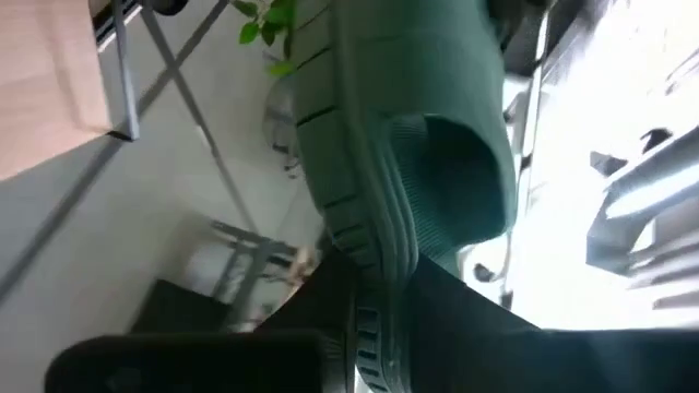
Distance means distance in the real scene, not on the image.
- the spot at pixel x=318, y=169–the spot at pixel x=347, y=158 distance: 9 millimeters
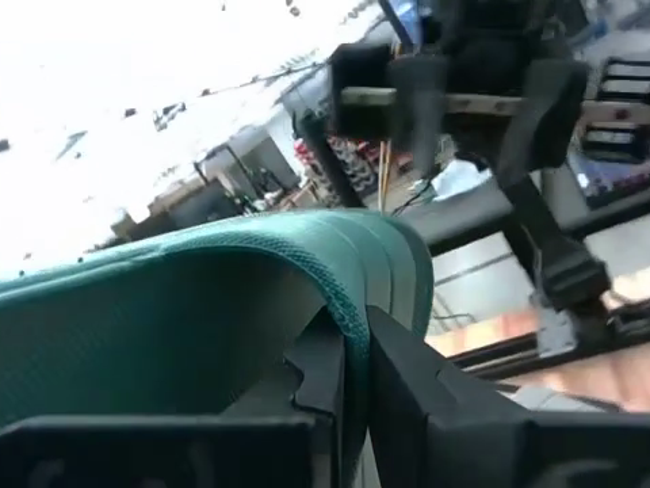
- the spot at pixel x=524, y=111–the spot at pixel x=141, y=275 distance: 208 millimeters
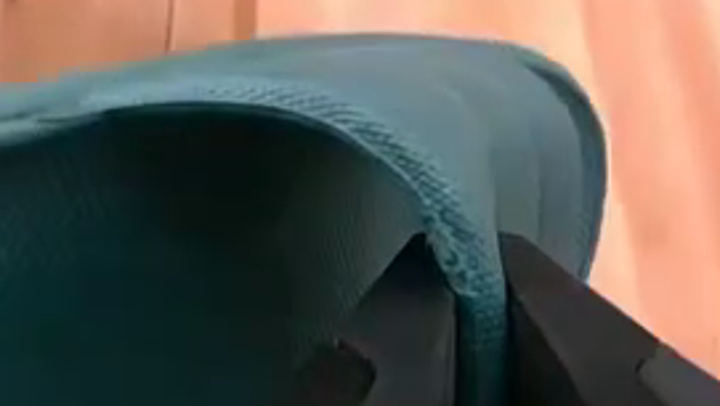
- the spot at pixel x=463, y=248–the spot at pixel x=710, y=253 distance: 366 millimeters
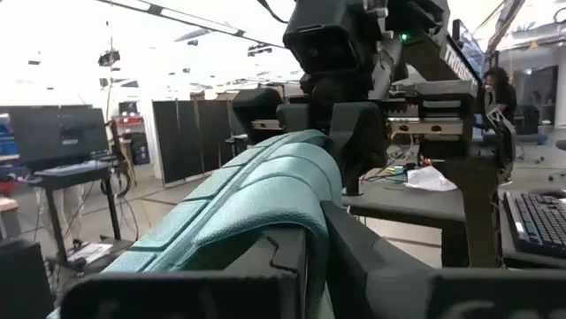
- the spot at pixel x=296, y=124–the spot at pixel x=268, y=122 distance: 47 millimeters
